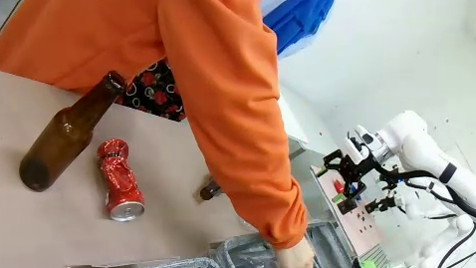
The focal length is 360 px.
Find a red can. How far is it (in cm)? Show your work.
Position in the image: (118, 180)
Edges: (114, 138), (127, 220)
Size in pixels = √((127 − 114)² + (220 − 138)²) = 83 px
True size ≈ 12.7 cm
Distance = focal length × true size ÷ size in pixels = 360 × 12.7 ÷ 83 = 55.1 cm
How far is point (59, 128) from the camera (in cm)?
36.1
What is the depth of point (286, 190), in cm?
52.4
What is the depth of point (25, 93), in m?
0.480
